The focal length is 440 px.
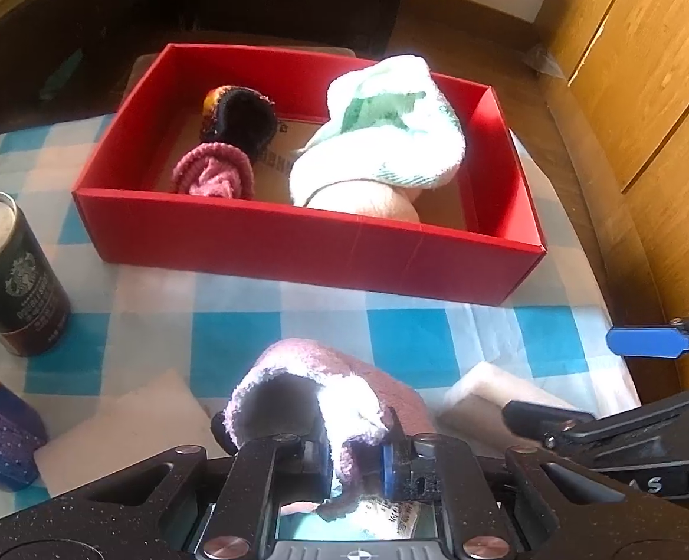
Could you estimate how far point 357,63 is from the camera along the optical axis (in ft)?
1.089

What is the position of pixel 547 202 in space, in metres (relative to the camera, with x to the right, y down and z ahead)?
(0.187, -0.075, 0.378)

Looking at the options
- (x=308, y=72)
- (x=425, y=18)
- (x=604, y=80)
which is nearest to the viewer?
(x=308, y=72)

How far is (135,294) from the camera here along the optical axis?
0.861 feet

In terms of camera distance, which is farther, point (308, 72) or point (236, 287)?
point (308, 72)

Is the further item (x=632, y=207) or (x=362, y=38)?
(x=362, y=38)

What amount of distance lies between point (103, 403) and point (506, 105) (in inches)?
41.92

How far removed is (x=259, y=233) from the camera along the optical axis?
0.246m

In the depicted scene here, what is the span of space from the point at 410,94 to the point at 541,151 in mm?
781

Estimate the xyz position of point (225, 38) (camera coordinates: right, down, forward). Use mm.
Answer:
(-294, -598, 943)

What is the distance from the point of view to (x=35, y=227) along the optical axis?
275 millimetres

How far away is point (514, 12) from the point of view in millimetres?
1137

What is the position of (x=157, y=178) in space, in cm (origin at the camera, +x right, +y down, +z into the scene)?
(-14.6, -8.1, 31.8)

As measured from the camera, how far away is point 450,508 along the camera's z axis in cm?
6.7

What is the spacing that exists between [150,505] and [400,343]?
22.1 cm

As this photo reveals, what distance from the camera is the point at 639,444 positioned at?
11.7 centimetres

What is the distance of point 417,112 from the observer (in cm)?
27.0

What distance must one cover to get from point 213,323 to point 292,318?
5.0cm

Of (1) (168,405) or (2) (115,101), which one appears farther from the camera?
(2) (115,101)

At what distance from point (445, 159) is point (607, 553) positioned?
24.7 centimetres

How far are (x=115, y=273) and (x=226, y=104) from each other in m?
0.139

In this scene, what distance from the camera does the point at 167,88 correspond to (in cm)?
32.4

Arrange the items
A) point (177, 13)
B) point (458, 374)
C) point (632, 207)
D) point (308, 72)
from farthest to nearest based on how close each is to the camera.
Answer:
point (177, 13)
point (632, 207)
point (308, 72)
point (458, 374)
